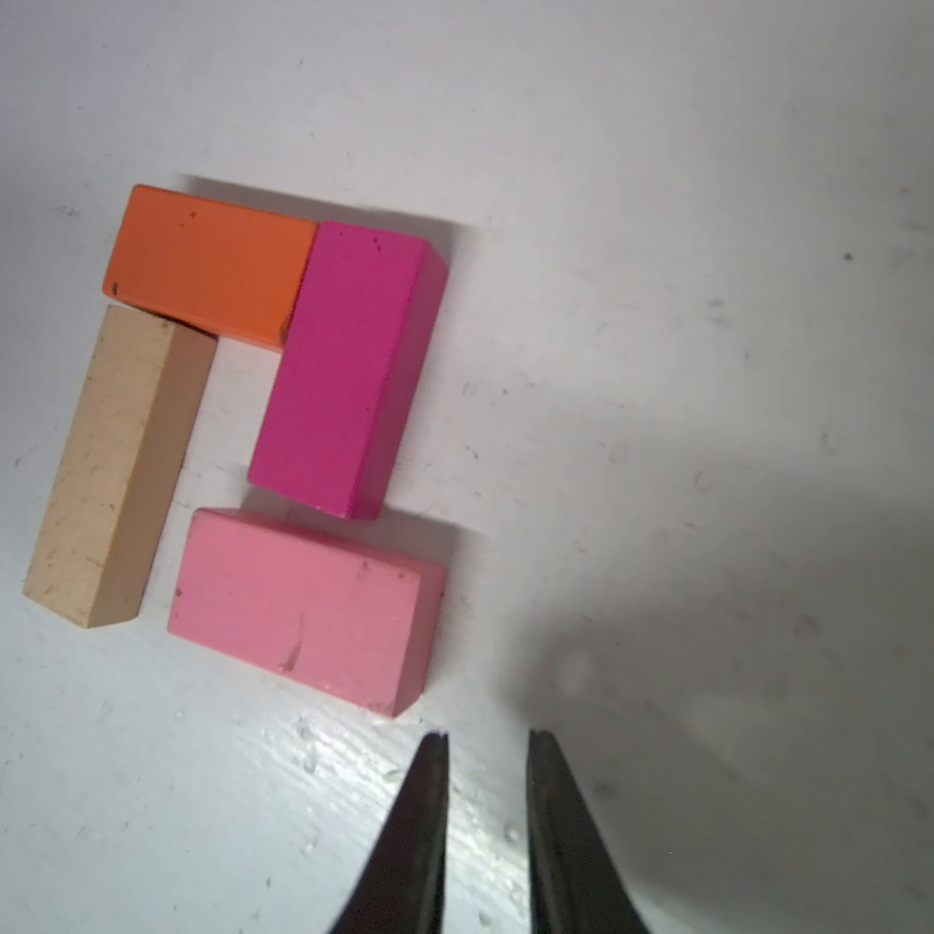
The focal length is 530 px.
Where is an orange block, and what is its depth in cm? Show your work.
Position in the image: (208, 264)
Endpoints: (190, 325), (225, 203)
Size in the image = √((225 − 190)² + (325 − 203)²) = 127 px
Actual size ≈ 3.0 cm
Distance from the camera = focal length × actual size / size in the image = 530 × 3.0 / 127 = 12.5 cm
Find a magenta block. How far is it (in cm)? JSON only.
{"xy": [345, 372], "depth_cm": 11.6}
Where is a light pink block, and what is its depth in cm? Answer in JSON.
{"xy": [302, 606], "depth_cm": 11.4}
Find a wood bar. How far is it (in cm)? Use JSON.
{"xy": [115, 470], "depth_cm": 13.2}
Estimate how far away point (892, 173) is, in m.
0.105
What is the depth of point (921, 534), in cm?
9.8
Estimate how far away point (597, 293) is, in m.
0.117
